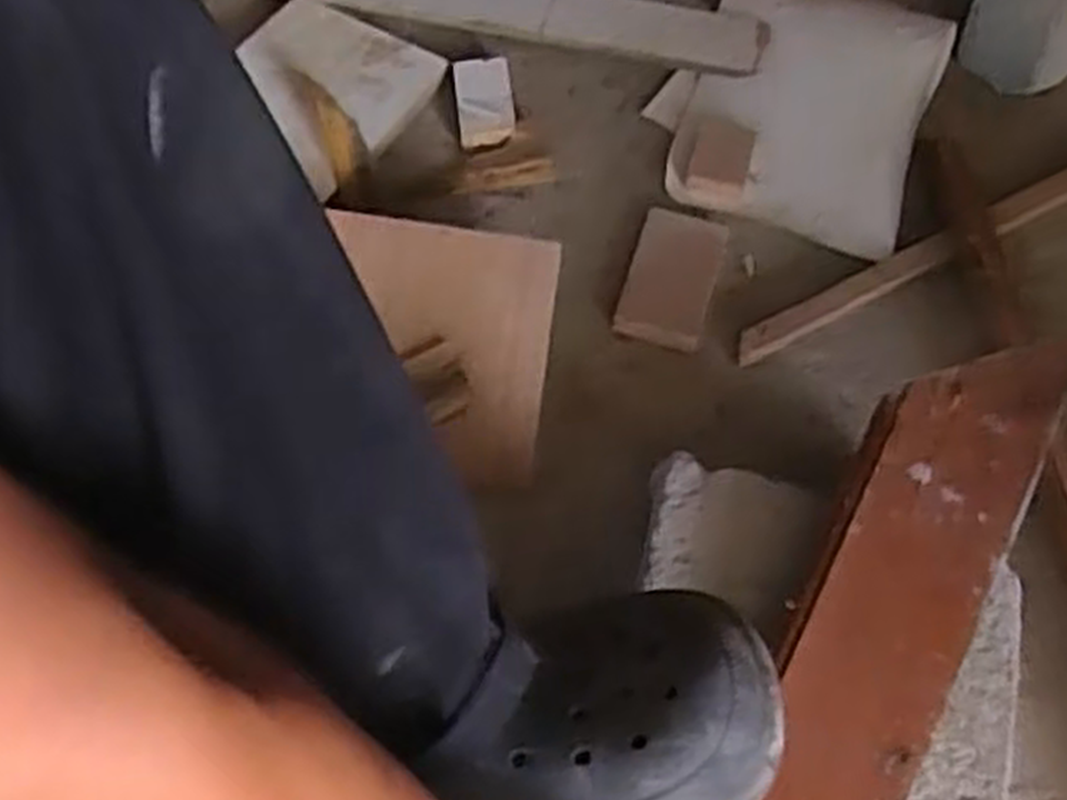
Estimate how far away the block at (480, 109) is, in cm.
84.5
